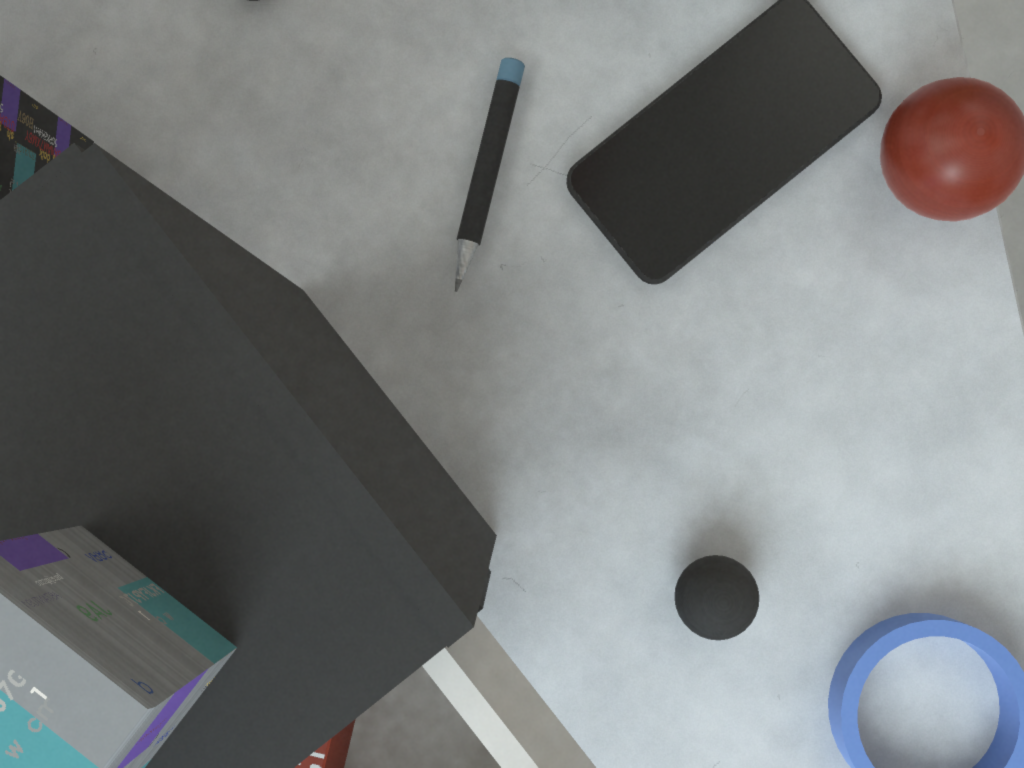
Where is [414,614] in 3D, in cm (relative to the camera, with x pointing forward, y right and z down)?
(30.0, -2.4, 5.7)

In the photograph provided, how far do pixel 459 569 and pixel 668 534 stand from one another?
25.5 cm

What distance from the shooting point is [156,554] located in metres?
0.30

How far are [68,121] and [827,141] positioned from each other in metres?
0.38

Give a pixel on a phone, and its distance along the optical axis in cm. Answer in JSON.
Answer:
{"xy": [723, 139], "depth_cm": 59.5}

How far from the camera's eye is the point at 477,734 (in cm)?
33.3

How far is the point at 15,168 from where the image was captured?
51.8 centimetres

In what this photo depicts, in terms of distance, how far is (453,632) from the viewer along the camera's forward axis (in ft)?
0.98

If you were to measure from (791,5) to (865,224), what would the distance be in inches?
4.51

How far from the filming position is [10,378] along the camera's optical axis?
30.3cm

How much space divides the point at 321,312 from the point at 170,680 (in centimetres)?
36.5

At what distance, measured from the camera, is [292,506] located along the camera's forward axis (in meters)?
0.30

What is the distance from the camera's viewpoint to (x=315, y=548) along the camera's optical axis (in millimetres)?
301

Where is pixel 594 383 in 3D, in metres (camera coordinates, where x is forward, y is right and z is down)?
(0.598, 0.041, 0.000)

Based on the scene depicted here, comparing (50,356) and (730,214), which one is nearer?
(50,356)

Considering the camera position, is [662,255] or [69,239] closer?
[69,239]

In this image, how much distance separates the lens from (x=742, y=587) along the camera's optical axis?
556 millimetres
